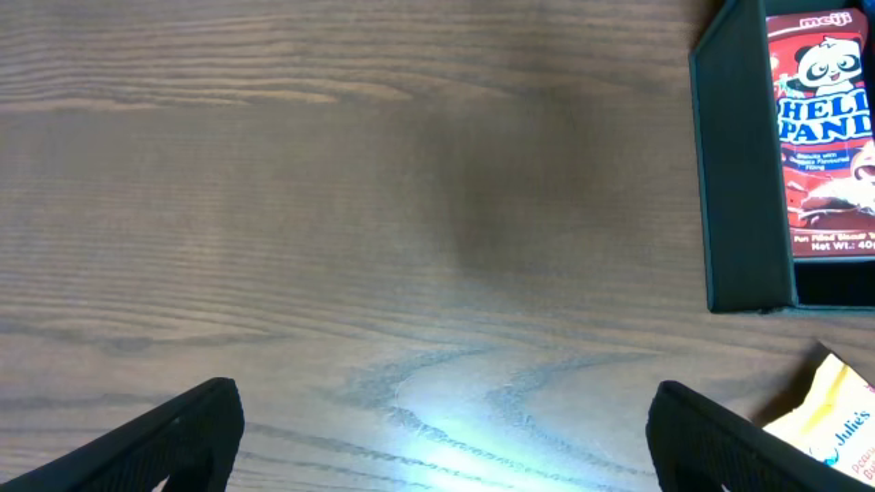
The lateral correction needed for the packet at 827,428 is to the right.
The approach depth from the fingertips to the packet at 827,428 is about 10.7 cm.
